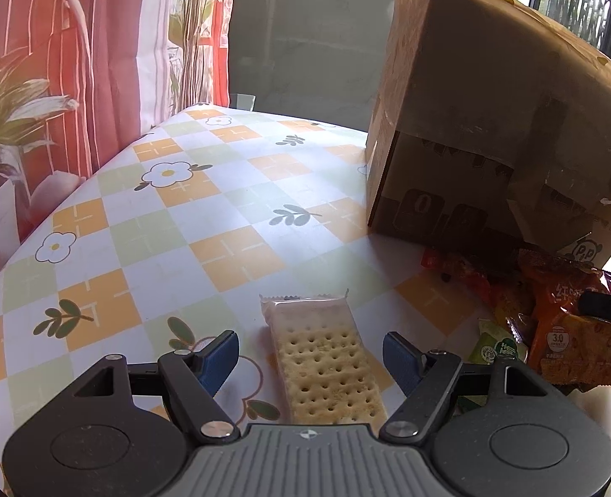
<question>does the point at (455,102) sit further than 94 mm away from the lens
(Y/N)</question>
<answer>Y</answer>
<question>Estimate how far from the lens the wrapped cracker pack at (325,356) is. Report lengths in millimeters.</question>
<answer>I'd estimate 164 mm.</answer>
<question>Tell me: the red packet at (463,272) or the small green packet at (498,348), which is nearer the camera?</question>
<answer>The small green packet is nearer the lens.</answer>
<question>what depth is the tilted cardboard box at (496,121) at
Report lengths in millimeters.</question>
<answer>The depth is 186 mm.</answer>
<question>distance camera the red curtain at (85,62)
Report lengths in millimeters.</question>
<answer>Roughly 247 mm from the viewpoint.</answer>
<question>What depth does the camera see the point at (419,21) at (millimeters)?</question>
<answer>Around 167 mm.</answer>
